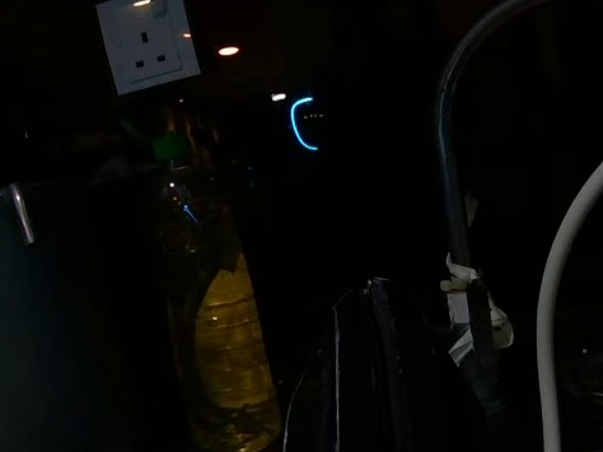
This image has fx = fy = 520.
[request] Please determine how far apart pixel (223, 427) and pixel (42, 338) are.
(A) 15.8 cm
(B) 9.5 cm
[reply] A
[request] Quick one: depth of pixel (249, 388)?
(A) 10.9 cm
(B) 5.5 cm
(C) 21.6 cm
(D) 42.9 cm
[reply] D
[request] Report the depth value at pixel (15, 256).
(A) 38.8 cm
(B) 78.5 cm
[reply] A
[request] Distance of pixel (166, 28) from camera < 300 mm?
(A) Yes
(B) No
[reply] B
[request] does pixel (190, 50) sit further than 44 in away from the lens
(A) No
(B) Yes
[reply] A
